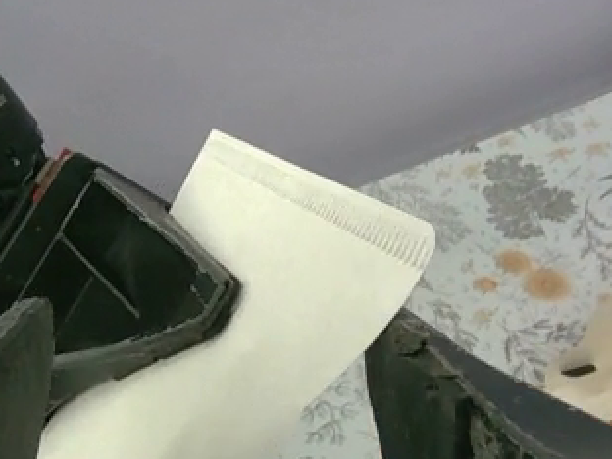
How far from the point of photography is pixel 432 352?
0.381 ft

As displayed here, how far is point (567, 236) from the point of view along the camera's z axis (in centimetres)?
78.2

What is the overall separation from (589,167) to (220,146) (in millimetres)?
696

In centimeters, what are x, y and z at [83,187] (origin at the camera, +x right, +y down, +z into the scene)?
(-6.8, -1.3, 23.0)

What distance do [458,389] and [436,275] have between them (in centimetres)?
68.4

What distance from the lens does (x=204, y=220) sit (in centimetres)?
20.8

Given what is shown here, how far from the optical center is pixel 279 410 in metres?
0.148

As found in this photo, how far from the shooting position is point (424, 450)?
113mm

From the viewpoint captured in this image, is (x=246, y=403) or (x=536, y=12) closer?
(x=246, y=403)

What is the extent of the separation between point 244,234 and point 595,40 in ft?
2.874

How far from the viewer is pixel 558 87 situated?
3.234ft

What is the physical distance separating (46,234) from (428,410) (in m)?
0.155

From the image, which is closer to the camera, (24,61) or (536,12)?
(24,61)

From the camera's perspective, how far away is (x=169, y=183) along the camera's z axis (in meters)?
0.870

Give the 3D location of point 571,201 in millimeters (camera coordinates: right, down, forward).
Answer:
(268, -29, 814)

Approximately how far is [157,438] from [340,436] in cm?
51.7

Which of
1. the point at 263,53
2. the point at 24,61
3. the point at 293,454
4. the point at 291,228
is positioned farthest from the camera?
the point at 263,53

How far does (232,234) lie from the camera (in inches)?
7.66

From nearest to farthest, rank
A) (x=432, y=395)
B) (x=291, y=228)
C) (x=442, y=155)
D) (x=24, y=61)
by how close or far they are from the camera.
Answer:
(x=432, y=395) → (x=291, y=228) → (x=24, y=61) → (x=442, y=155)

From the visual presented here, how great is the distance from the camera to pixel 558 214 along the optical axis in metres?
0.803

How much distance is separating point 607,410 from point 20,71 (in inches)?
23.55

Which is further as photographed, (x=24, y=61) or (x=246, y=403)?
(x=24, y=61)

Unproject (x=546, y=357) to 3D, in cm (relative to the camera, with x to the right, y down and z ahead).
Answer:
(20.5, 11.1, 69.0)
